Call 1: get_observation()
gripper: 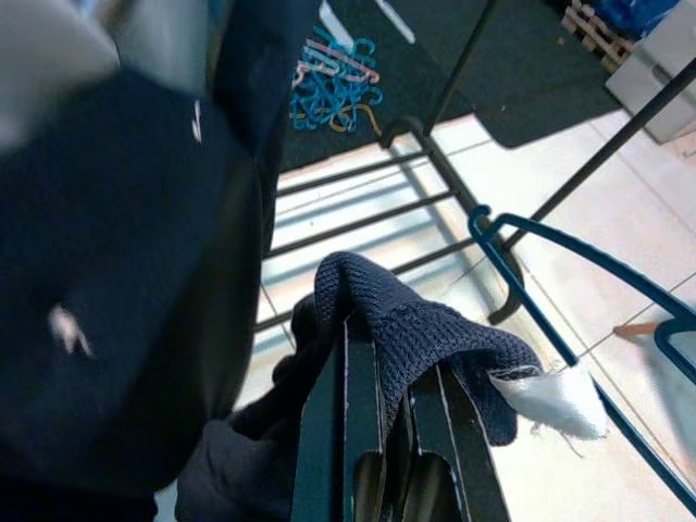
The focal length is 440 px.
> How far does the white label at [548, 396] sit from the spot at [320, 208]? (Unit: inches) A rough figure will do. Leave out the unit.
35
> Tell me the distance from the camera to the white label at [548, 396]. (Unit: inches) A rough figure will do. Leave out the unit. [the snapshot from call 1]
3
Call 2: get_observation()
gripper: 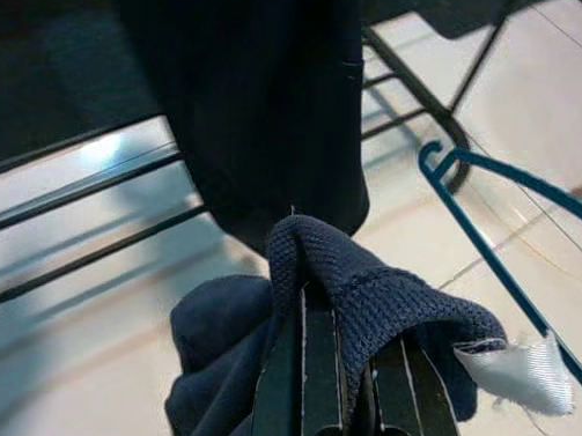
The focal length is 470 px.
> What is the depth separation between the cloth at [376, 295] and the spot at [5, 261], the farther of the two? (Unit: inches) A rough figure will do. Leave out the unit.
29
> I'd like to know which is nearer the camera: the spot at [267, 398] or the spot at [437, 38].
spot at [267, 398]
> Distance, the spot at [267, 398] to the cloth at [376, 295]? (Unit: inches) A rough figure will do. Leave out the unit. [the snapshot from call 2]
1
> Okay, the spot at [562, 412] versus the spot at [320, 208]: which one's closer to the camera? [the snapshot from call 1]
spot at [562, 412]
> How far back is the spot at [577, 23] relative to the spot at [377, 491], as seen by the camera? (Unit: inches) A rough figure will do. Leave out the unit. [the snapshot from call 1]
56
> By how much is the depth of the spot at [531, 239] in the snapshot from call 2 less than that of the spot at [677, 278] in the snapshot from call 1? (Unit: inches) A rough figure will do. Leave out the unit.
7
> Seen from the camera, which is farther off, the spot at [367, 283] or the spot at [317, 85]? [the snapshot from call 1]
spot at [317, 85]
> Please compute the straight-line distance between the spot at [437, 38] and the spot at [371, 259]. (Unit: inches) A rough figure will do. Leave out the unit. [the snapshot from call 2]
50
